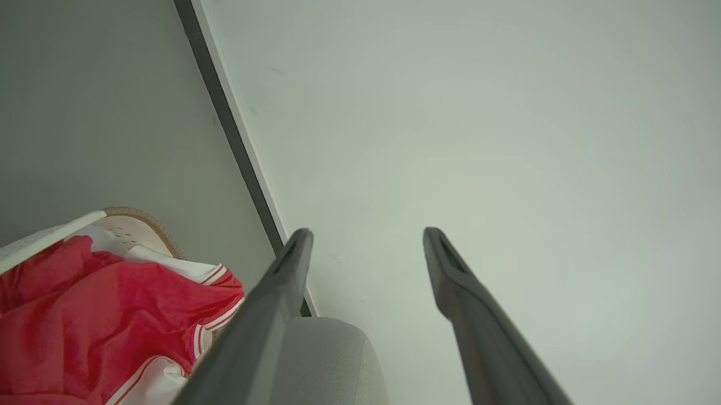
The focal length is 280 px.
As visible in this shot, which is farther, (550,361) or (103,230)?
(550,361)

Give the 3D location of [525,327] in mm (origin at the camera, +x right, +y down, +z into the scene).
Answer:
(545, 376, 898)

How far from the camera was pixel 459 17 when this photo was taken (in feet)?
1.774

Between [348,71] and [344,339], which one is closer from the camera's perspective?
[348,71]

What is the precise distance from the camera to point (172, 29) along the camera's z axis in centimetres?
58.1

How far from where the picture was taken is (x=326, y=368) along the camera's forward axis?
2.009ft

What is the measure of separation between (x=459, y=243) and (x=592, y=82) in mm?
484

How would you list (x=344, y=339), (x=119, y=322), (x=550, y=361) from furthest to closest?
(x=550, y=361), (x=344, y=339), (x=119, y=322)

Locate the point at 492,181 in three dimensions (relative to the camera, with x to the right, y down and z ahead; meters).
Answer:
(0.336, -0.085, 0.700)

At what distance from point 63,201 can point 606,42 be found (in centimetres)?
98.9

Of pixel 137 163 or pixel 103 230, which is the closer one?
pixel 103 230

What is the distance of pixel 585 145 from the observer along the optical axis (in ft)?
2.043

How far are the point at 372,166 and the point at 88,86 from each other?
0.565m

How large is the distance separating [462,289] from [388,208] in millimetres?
708

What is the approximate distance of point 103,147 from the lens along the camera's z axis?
43.7cm

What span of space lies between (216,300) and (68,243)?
0.193m

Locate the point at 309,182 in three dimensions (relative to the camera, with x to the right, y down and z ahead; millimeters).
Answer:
(-146, -90, 774)

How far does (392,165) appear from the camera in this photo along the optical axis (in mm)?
714

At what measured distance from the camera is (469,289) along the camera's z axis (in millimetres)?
75

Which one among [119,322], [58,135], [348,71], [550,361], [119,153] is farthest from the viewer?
[550,361]

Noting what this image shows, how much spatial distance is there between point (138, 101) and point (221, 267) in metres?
0.362

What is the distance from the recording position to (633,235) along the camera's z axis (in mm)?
708

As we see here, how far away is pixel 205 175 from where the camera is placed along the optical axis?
654 mm
